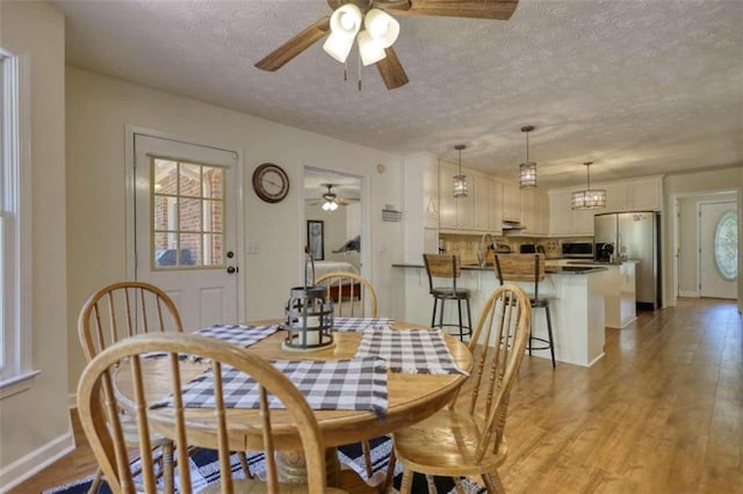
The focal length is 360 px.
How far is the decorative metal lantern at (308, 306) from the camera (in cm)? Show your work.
Endpoints: (309, 253), (306, 350)
Actual size ≈ 35.2 cm
Apparent size = √((309 - 306)² + (350 - 253)²) = 97 px
Distance = focal length × actual size / apparent size = 360 × 35.2 / 97 = 130.6 cm
